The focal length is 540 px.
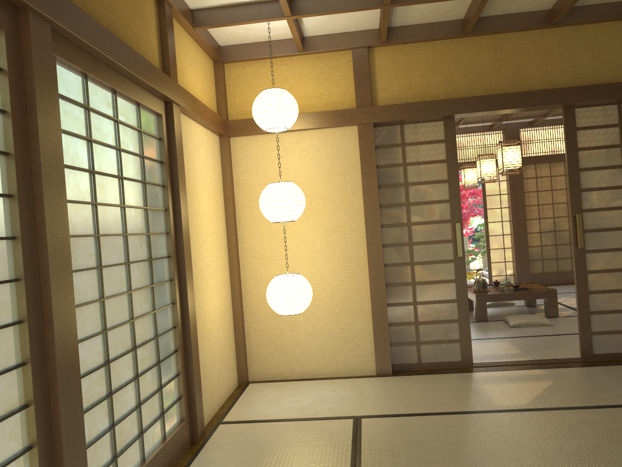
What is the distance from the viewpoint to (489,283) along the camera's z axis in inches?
394

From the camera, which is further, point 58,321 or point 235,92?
point 235,92

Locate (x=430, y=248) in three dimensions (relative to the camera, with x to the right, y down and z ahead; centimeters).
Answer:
(108, 13, 487)

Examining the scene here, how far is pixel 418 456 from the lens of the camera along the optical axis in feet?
9.96

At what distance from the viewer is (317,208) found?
15.9 ft

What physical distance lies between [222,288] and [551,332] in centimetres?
370

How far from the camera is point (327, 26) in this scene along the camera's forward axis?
456cm

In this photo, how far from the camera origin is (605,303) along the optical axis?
473 centimetres

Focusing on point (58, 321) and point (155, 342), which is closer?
point (58, 321)

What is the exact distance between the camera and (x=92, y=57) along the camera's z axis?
100 inches

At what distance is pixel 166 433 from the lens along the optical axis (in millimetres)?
3175

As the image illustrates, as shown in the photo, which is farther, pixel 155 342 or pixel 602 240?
pixel 602 240

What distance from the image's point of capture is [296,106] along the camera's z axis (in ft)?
13.5

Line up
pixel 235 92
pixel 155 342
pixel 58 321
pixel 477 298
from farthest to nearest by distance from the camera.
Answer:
pixel 477 298 → pixel 235 92 → pixel 155 342 → pixel 58 321

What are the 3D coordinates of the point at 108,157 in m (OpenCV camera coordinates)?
(-1.02, -0.38, 2.70)

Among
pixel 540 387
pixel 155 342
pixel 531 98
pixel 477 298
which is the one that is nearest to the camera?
pixel 155 342

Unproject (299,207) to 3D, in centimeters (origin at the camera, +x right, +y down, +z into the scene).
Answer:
(-9, -20, 408)

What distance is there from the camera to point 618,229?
4708mm

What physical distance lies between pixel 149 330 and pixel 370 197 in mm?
2382

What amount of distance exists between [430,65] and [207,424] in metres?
3.46

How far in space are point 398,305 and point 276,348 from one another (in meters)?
1.18

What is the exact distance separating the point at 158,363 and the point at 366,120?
2.74 m

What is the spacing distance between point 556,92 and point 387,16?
162cm
